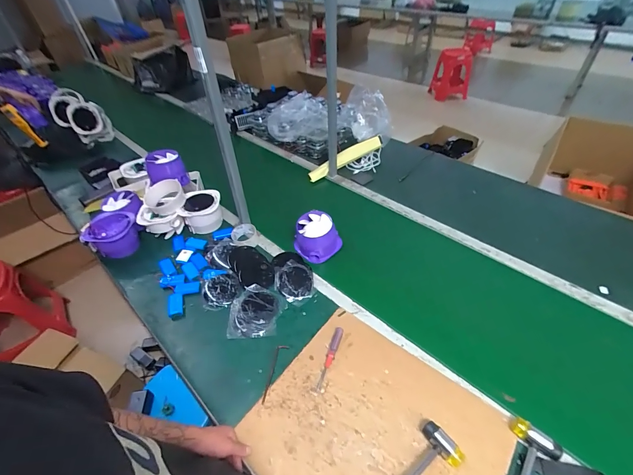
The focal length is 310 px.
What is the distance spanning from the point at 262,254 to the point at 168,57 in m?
1.989

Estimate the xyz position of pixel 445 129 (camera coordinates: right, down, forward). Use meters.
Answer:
(0.990, -0.834, 2.360)

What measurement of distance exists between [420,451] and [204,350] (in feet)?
1.750

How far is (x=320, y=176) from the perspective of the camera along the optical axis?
130.9 centimetres

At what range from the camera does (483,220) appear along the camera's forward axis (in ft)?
3.869

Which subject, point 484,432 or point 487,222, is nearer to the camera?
point 484,432

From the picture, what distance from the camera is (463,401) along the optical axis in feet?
2.185

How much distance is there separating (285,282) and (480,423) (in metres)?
0.567

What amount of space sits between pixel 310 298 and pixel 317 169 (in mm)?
643

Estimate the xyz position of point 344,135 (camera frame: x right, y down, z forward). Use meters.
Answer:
(0.135, -0.495, 1.489)

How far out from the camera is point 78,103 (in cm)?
152.3

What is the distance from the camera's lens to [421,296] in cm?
92.9

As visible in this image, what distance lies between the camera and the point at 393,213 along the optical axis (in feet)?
3.775

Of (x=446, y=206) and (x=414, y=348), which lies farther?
(x=446, y=206)

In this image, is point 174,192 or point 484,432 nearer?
point 484,432

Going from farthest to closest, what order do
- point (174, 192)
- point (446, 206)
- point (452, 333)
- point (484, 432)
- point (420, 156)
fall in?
point (420, 156)
point (446, 206)
point (174, 192)
point (452, 333)
point (484, 432)

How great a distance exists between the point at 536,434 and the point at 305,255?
0.676 m

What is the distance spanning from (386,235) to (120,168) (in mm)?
1080

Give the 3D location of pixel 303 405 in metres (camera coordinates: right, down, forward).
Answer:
(-0.029, 0.369, 0.675)

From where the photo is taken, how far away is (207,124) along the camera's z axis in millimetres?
1816

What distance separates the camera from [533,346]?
81.1cm

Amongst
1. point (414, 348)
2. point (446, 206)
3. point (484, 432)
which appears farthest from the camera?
point (446, 206)

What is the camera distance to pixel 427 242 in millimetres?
1037
